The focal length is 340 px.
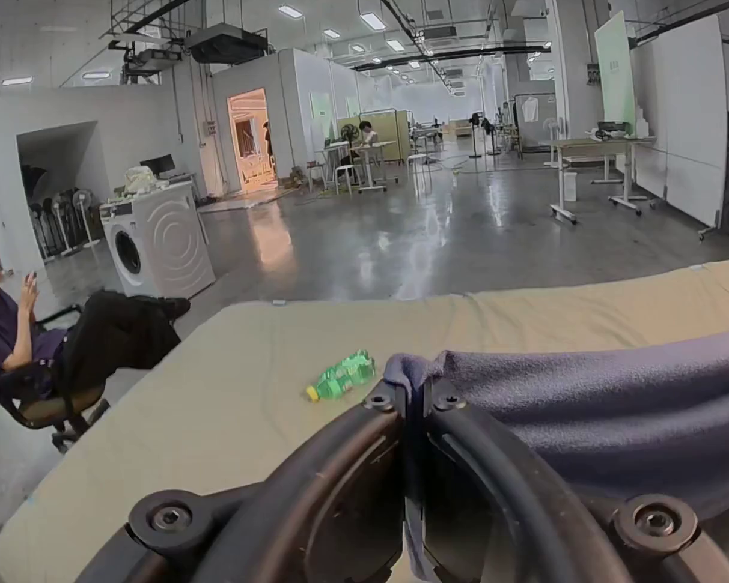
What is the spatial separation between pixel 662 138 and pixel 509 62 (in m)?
4.493

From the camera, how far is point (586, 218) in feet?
8.738

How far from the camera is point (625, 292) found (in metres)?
0.789

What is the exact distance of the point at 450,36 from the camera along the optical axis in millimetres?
5798

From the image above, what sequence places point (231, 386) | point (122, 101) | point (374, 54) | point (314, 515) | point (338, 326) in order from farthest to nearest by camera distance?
1. point (374, 54)
2. point (122, 101)
3. point (338, 326)
4. point (231, 386)
5. point (314, 515)

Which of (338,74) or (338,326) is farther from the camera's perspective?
(338,74)

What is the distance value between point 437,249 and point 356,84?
19.258ft

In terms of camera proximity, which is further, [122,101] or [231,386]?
[122,101]

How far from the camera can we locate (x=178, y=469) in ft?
1.840

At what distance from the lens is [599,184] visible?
11.929ft

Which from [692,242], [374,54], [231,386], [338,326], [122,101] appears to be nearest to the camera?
[231,386]

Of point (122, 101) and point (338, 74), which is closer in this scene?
point (122, 101)

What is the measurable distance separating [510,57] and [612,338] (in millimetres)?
7207

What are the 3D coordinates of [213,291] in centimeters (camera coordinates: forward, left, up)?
(262.4, 122.0, -3.5)

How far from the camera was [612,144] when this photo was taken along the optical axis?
7.727 feet

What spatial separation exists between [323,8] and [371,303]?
7565 mm

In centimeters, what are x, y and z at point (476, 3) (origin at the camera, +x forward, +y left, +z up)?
(543.8, -234.5, 635.7)

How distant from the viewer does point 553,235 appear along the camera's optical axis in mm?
2498

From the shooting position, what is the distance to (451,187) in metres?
4.675

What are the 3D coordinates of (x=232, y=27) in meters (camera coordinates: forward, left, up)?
(4.874, 2.726, 4.790)

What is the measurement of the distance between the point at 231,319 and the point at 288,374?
0.423 m

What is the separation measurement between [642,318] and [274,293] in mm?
2217

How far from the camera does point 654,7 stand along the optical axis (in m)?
3.489
